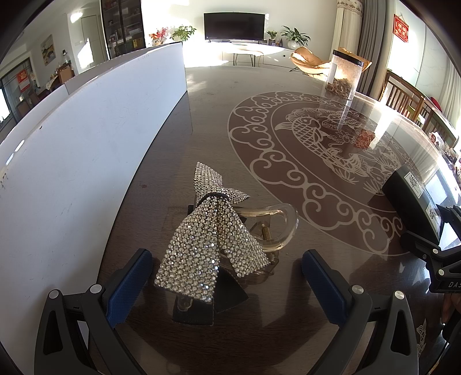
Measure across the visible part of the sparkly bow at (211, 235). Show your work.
True size: about 4.0 cm
Endpoints: (179, 224), (265, 256)
Size in pixels = sqrt((265 - 179)^2 + (256 - 224)^2) = 92 px
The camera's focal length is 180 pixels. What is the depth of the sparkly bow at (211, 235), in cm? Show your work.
Depth = focal length * true size / size in pixels = 180 * 4.0 / 92 = 7.8 cm
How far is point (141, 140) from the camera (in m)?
0.165
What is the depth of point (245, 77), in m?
0.346
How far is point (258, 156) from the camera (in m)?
0.176
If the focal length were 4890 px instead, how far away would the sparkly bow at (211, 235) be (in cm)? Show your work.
Depth = focal length * true size / size in pixels = 4890 * 4.0 / 92 = 212.6 cm
